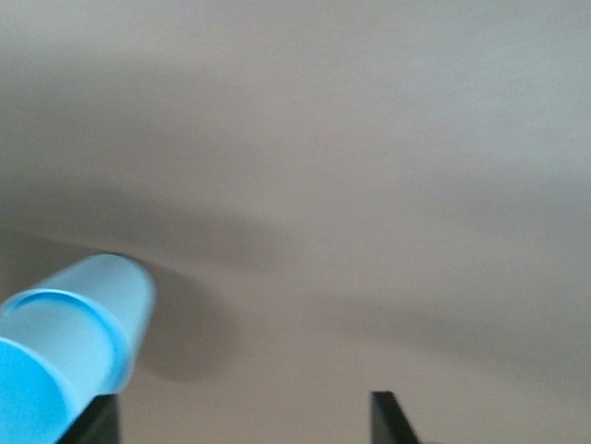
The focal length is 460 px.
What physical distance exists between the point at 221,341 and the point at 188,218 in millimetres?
98

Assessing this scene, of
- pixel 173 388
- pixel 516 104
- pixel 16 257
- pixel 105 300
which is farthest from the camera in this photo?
pixel 173 388

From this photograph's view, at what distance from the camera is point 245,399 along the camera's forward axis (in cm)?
35.7

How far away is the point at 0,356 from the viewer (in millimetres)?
227

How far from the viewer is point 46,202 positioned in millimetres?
312

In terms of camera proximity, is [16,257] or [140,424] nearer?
[16,257]

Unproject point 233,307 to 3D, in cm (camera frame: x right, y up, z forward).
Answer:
(-4.5, -6.3, 33.3)

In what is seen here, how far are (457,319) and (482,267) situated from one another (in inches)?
1.68

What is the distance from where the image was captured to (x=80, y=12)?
27.7 centimetres

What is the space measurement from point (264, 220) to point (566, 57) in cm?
21.0

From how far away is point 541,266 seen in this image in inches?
12.59

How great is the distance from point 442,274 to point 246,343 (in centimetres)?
15.1

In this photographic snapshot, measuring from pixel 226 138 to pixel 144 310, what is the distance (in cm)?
12.8

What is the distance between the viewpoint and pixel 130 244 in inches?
12.57

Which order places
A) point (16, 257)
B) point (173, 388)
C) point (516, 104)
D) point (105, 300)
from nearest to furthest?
1. point (105, 300)
2. point (516, 104)
3. point (16, 257)
4. point (173, 388)

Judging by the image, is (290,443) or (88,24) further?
(290,443)

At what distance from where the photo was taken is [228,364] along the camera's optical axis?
348mm

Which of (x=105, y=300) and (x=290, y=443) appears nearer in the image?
(x=105, y=300)

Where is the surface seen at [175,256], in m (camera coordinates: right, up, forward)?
(-0.085, -0.024, 0.322)

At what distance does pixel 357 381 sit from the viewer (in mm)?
349

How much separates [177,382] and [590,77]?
1.150 ft

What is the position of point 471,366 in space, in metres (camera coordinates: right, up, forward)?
(0.131, -0.107, 0.344)

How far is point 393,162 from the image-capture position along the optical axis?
301 millimetres
